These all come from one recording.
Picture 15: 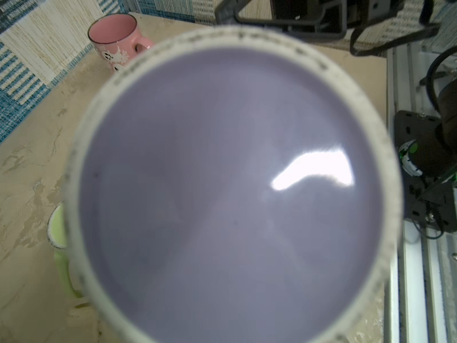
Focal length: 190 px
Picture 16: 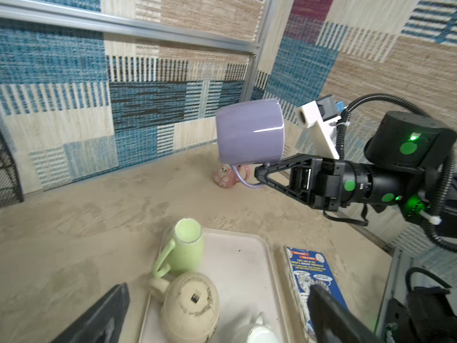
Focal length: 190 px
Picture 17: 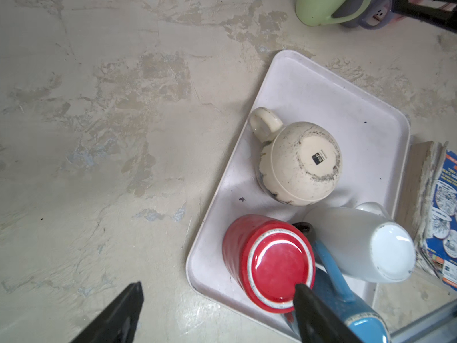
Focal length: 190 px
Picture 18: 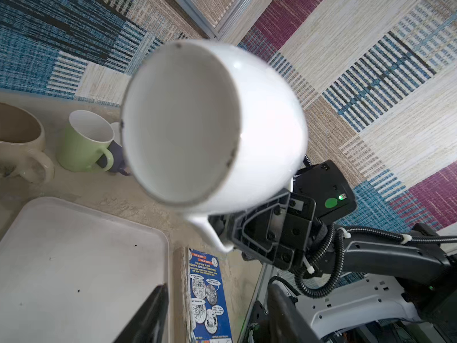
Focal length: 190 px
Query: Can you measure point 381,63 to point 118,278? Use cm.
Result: 81.5 cm
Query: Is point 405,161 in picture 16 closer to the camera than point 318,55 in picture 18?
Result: yes
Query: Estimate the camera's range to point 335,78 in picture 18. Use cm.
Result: 60.9 cm
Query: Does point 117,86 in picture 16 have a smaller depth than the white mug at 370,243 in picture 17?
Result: no
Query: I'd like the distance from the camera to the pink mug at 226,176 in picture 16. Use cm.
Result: 62.8 cm
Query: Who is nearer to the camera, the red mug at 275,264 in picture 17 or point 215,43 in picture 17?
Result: the red mug at 275,264 in picture 17
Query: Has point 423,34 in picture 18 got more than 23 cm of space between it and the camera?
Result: yes
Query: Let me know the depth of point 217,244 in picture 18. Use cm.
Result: 12.7 cm
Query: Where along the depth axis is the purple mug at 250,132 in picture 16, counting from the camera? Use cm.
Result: 25.2 cm
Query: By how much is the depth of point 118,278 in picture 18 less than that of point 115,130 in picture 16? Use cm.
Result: 21.7 cm
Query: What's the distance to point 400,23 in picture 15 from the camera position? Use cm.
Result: 43.7 cm
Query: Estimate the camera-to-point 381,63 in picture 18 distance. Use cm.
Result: 56.1 cm
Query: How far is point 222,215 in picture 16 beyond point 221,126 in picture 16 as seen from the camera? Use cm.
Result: 31.5 cm
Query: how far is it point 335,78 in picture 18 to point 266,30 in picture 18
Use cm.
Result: 27.6 cm
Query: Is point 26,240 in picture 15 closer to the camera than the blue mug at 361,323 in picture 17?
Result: no
